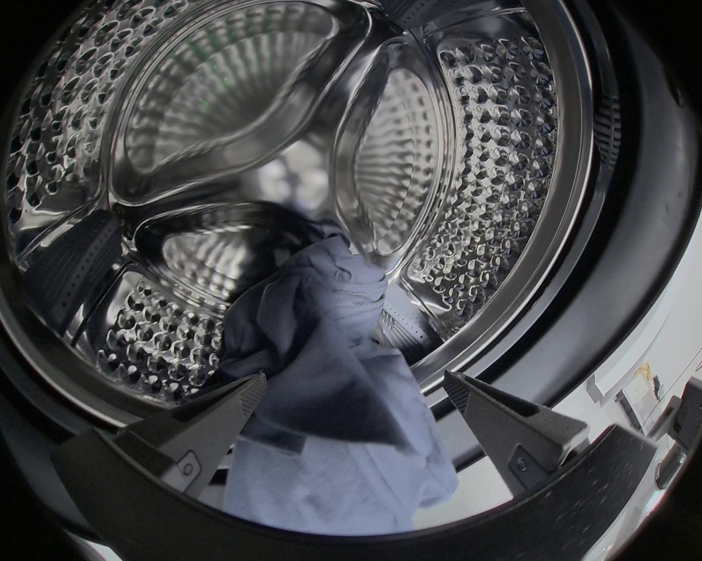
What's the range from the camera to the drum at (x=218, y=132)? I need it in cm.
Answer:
Estimated at 13.6 cm.
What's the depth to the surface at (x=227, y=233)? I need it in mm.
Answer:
Roughly 217 mm from the viewpoint.
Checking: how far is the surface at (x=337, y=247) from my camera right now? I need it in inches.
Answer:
9.2 in, roughly.
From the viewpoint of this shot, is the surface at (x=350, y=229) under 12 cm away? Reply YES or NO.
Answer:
NO
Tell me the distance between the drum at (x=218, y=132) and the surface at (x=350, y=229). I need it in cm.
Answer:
The distance is about 20.1 cm.
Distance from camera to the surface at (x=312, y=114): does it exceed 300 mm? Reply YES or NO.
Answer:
NO
